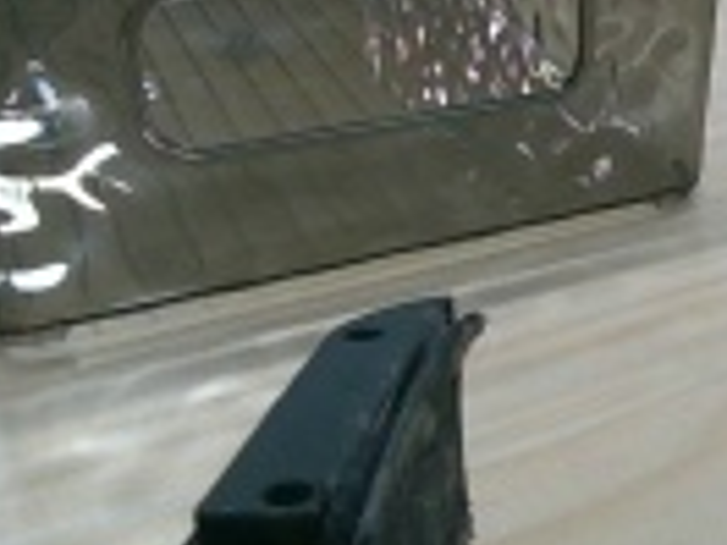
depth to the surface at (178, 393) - 8.9 inches.
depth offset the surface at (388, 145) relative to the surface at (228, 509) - 6.8 inches.
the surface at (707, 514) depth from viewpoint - 7.3 inches.
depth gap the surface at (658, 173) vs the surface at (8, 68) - 1.9 inches.
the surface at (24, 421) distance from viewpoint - 8.8 inches.
